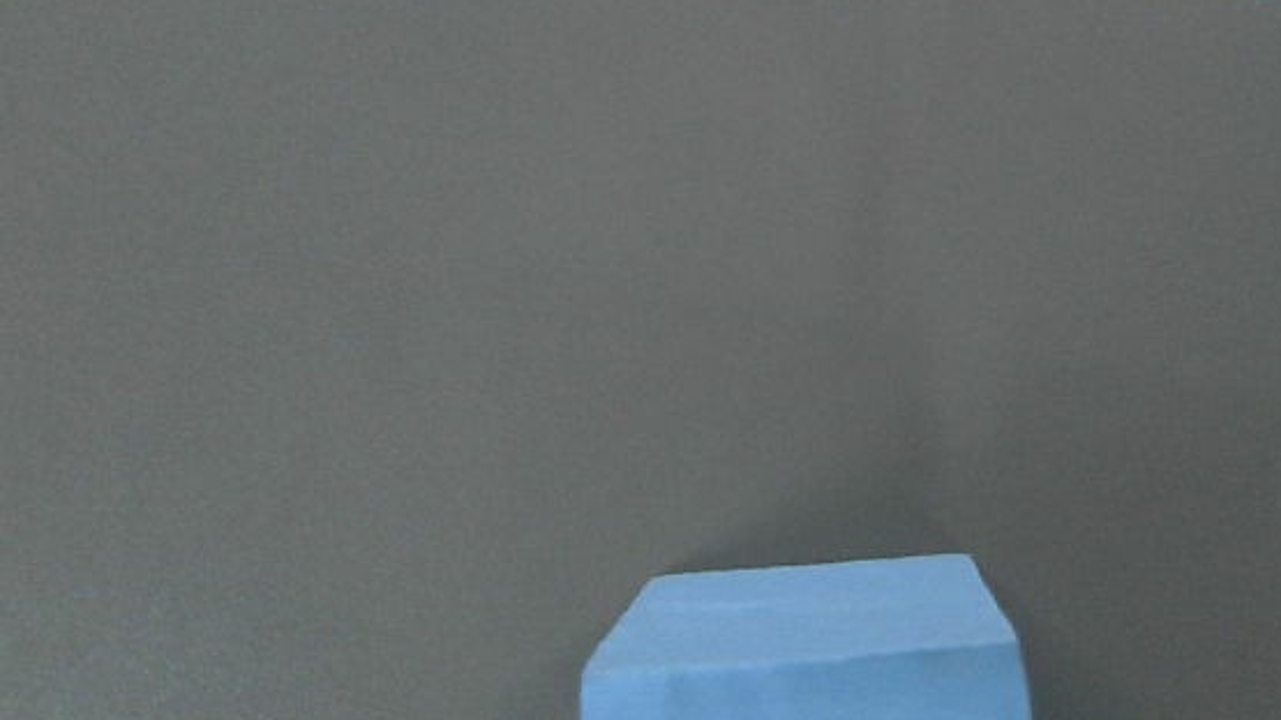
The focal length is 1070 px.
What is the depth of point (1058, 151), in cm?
21.0
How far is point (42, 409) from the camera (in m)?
0.23
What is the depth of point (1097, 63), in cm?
21.1
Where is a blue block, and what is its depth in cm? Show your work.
Position in the image: (855, 670)
Edges: (585, 670), (1023, 670)
Size in pixels = 1023 - 585 = 438 px
Real size ≈ 5.8 cm
Depth = focal length × real size / size in pixels = 1070 × 5.8 / 438 = 14.2 cm
